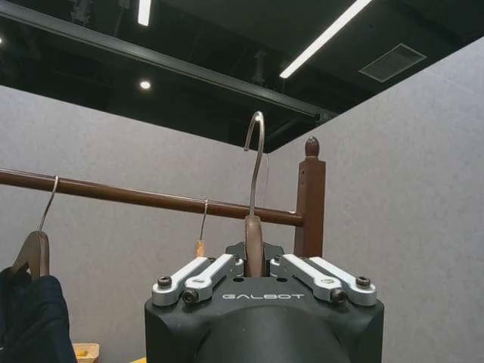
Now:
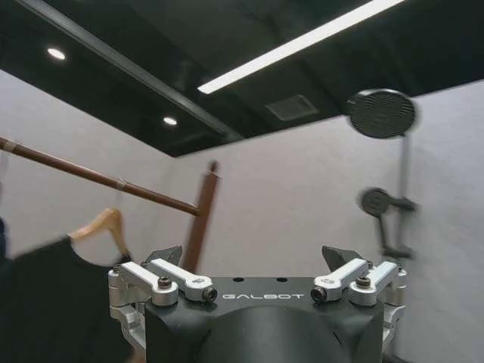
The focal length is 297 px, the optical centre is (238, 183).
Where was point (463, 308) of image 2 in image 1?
out of view
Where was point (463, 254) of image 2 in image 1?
out of view
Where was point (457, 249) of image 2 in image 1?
out of view
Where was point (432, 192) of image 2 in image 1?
out of view
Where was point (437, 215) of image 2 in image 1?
out of view
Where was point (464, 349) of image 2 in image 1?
out of view
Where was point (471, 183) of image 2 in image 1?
out of view
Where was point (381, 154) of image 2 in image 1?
out of view
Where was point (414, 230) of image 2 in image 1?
out of view
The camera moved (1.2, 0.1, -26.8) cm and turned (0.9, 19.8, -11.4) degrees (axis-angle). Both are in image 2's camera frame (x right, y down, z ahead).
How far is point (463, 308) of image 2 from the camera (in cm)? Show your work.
In image 1: out of view, so can't triangulate
Depth ≈ 65.0 cm
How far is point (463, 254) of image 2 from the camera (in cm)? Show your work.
In image 1: out of view, so can't triangulate
Depth ≈ 68.7 cm
